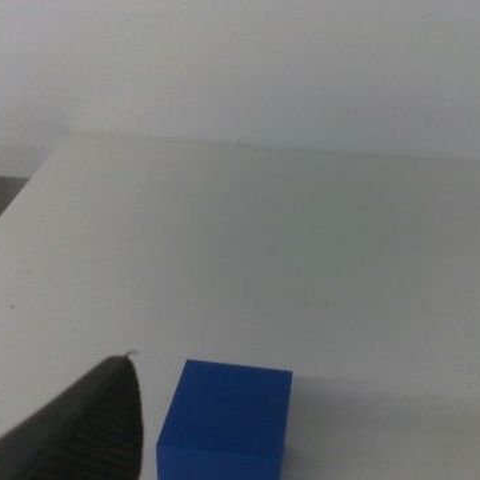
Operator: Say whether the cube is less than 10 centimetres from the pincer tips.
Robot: no
